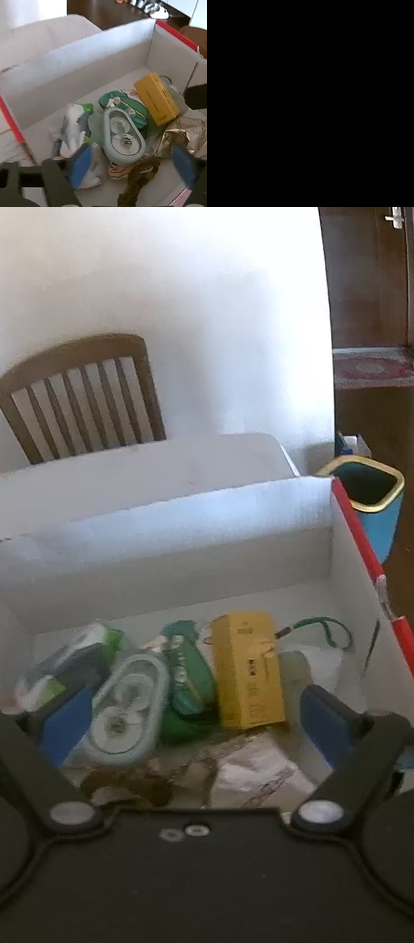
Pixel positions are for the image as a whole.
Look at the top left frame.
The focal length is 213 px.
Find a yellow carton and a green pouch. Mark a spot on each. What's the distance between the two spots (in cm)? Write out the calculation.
Yellow carton: pixel (157, 99), depth ≈ 29.4 cm
Green pouch: pixel (126, 103), depth ≈ 29.8 cm
Offset in the image plane ≈ 4.2 cm
Depth offset = 29.8 - 29.4 = 0.4 cm
Straight-line distance = sqrt(offset in the image plane^2 + depth offset^2) = sqrt(4.2^2 + 0.4^2) = 4.2 cm
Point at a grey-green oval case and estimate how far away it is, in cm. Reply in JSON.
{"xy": [124, 135], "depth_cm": 25.8}
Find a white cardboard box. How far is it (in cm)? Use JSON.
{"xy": [78, 66], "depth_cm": 29.7}
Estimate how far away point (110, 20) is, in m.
2.03
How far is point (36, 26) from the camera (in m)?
0.47
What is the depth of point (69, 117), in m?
0.26
